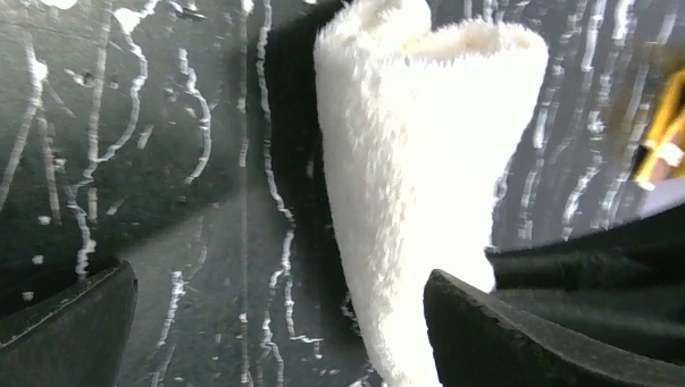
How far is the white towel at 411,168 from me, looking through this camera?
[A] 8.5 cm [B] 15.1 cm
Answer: B
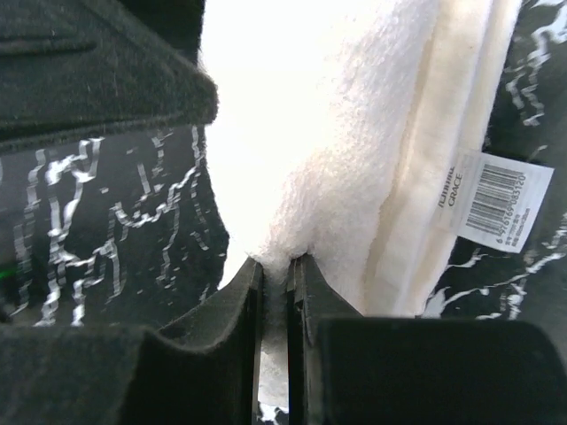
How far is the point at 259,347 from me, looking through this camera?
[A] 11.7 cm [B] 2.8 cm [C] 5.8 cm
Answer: A
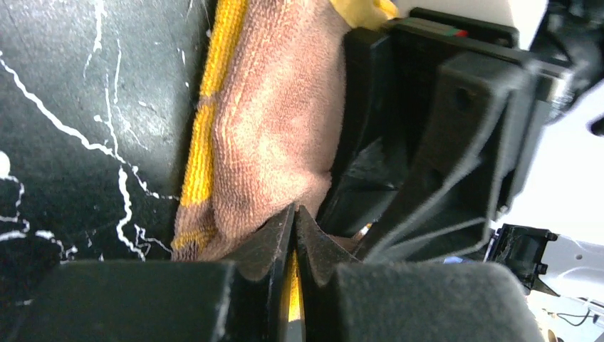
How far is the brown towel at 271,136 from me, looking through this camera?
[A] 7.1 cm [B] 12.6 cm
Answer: B
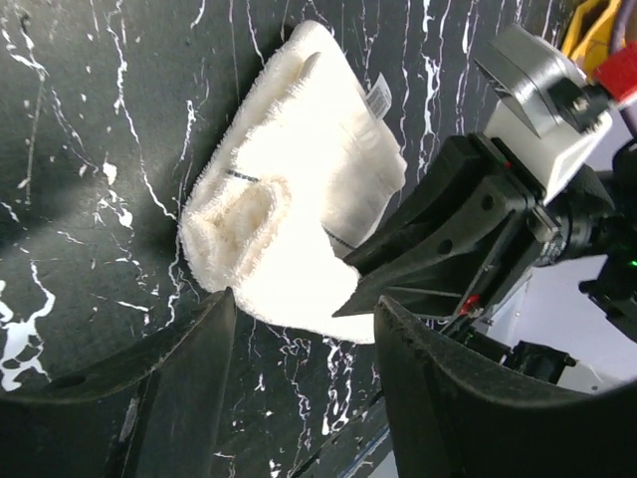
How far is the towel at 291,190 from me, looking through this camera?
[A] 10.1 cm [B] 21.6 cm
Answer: B
